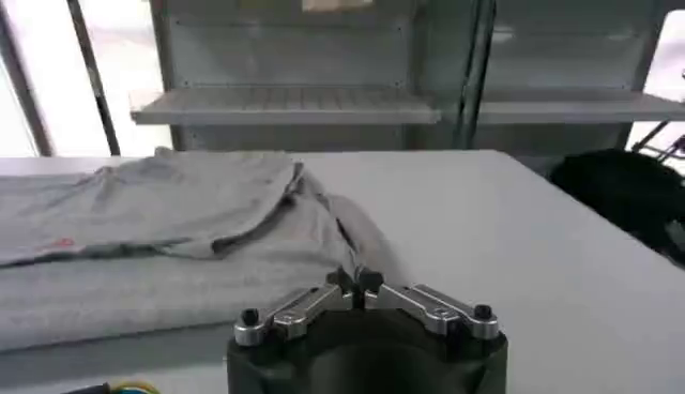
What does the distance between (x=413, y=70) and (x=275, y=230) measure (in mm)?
1190

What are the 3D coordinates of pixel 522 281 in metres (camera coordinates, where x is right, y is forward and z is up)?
(0.142, 0.285, -0.062)

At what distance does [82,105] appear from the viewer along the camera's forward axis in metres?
1.545

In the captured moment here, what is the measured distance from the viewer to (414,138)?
136.8 cm

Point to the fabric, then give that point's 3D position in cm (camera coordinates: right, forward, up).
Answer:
[194, 231], at (-14.2, 33.0, -2.6)

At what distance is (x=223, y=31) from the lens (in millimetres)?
1256

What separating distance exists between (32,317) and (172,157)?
30.3 cm

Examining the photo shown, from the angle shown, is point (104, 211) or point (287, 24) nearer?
point (104, 211)

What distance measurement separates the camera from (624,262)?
0.310 m

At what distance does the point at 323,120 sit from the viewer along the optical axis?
104.8 cm

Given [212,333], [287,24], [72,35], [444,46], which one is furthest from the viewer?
[72,35]

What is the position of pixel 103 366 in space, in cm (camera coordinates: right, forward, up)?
(-14.5, 20.8, -9.7)

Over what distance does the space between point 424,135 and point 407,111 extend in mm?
214

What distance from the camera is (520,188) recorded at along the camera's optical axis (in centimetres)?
44.6

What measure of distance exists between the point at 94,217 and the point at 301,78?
3.666 ft

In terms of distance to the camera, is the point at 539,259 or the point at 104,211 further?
the point at 104,211

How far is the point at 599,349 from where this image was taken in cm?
22.6

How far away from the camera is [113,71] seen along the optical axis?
148.0cm
